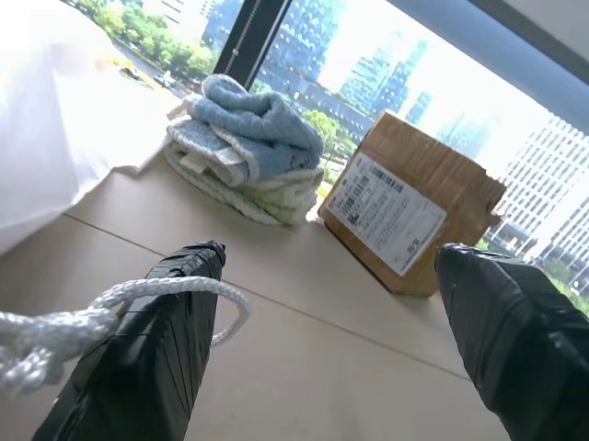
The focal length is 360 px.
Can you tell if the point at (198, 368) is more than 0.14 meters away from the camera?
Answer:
nope
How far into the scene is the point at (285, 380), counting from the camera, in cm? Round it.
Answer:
16 centimeters
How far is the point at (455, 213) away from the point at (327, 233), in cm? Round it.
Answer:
12 centimeters
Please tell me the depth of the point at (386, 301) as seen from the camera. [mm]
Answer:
302 millimeters
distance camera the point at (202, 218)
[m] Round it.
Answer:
0.27 meters
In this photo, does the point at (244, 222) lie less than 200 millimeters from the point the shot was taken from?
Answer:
nope
